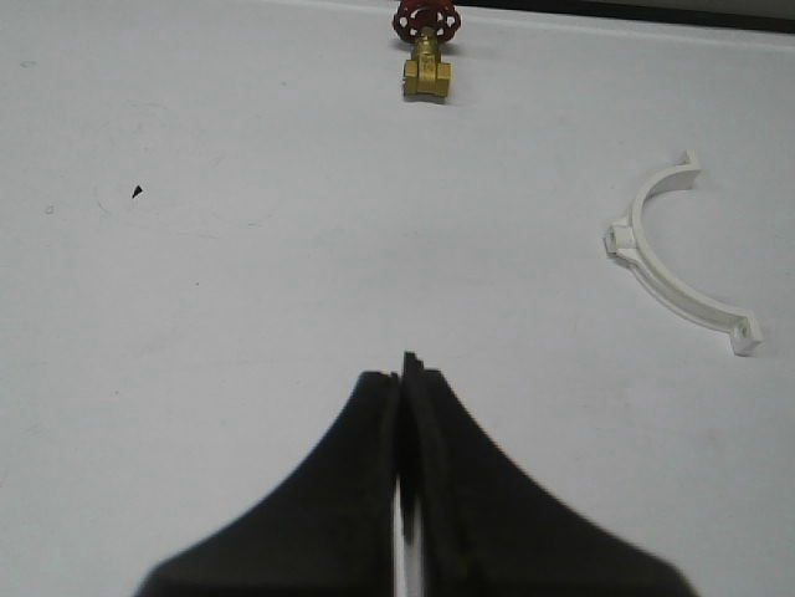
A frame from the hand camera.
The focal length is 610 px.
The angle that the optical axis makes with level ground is 59 deg.
